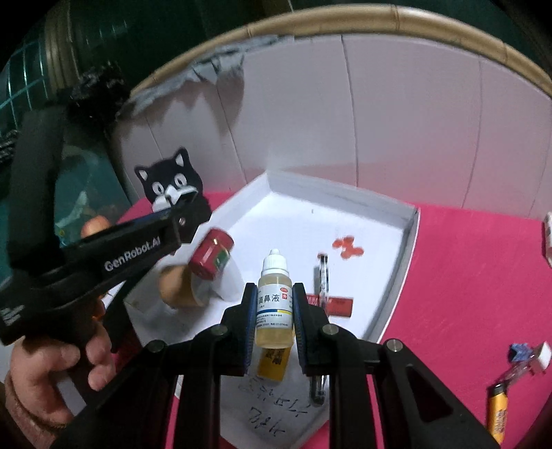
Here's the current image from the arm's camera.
From the look of it, the surface at (425, 110) is 18.9 centimeters from the camera.
Along the depth axis, the surface at (221, 139) lies beyond the surface at (313, 60) by 13.2 centimeters.
Relative to the camera, the surface at (239, 208) sits at a depth of 33.0 centimeters.
The distance from the camera to the surface at (221, 300) comes out to 23.6 centimeters.
The distance from the camera to the surface at (336, 168) comes out to 30.5 centimeters.
The surface at (221, 139) and the surface at (336, 168) sit about 19.8 centimeters from each other.
In this image, the depth of the surface at (161, 131) is roughly 35.4 centimeters.
